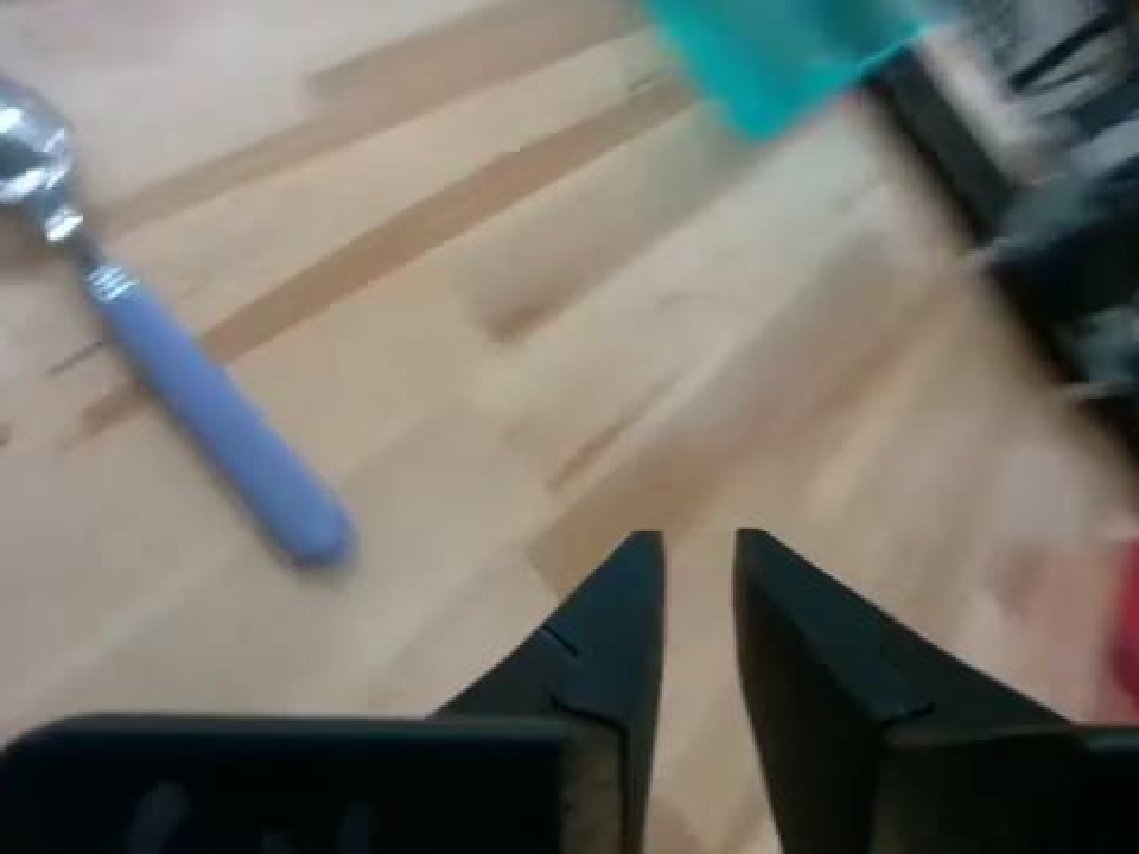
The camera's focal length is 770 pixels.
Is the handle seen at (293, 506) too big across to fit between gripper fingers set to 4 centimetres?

No

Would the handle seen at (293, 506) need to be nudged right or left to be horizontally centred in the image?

right

